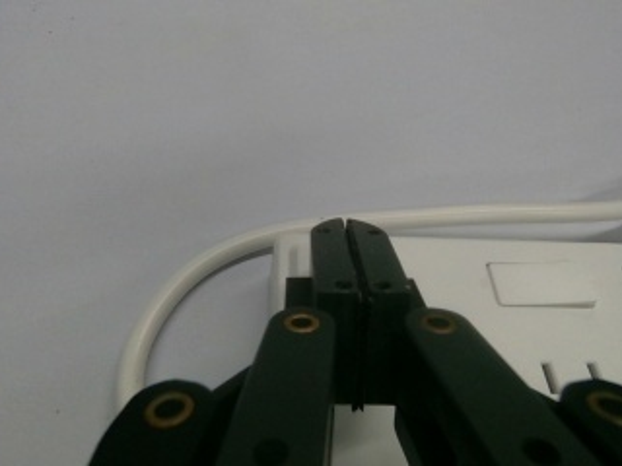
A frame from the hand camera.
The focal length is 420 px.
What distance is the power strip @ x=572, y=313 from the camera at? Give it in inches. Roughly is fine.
It's about 5in away.

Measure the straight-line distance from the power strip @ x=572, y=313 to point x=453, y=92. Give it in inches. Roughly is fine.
I get 5in.

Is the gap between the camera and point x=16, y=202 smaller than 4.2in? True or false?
False

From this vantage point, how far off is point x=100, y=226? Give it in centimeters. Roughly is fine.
About 15cm from the camera.

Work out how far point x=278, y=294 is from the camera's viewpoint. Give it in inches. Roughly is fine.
Close to 4in.

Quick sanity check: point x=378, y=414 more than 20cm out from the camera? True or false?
False

